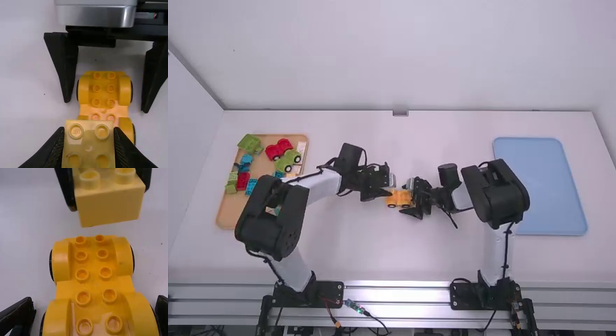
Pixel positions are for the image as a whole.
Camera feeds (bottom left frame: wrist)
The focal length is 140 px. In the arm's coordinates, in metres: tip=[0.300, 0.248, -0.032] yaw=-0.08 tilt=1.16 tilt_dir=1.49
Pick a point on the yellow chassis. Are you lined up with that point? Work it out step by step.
Yellow chassis: at (93, 283)
Going straight down, the gripper lands at: (94, 304)
Gap right in the picture ~ 0.000 m
Gap up in the picture ~ 0.010 m
Picture right, in the arm's axes = (cos(yaw), sin(yaw)) = (cos(-0.08), sin(-0.08)) = (0.997, -0.080)
Picture up, in the arm's axes = (-sin(yaw), cos(yaw)) = (0.080, 0.997)
Move = gap right * picture right + gap up * picture up = 0.000 * (0.997, -0.080) + 0.010 * (0.080, 0.997) = (0.001, 0.010) m
New position = tip + move = (0.300, 0.248) + (0.001, 0.010) = (0.301, 0.258) m
Distance to move = sqrt(0.001**2 + 0.010**2) = 0.010 m
Lined up (within 0.02 m)? 0.010 < 0.02, so yes
